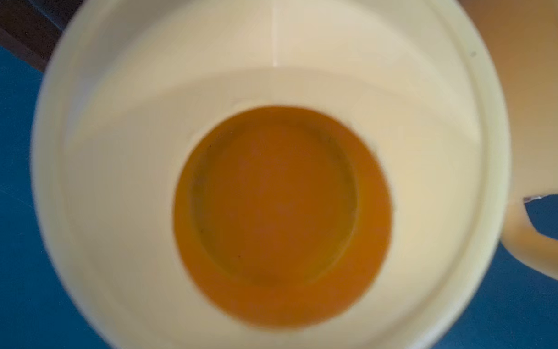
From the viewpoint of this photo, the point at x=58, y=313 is 12.2 in away.
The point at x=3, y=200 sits 12.5 in from the camera.
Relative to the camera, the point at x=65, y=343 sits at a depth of 12.1 in.
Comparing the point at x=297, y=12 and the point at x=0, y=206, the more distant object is the point at x=0, y=206.
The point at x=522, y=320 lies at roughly 12.4 in from the camera.
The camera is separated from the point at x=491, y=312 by 12.5 in.
